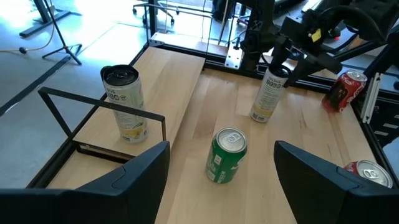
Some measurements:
1. From the tips of the fingers, how far forward along the approach axis is the tall white can @ (268, 93)?
37.5 cm.
2. Tell me the sideways offset of the tall white can @ (268, 93) relative to the end effector.
14.9 cm right.
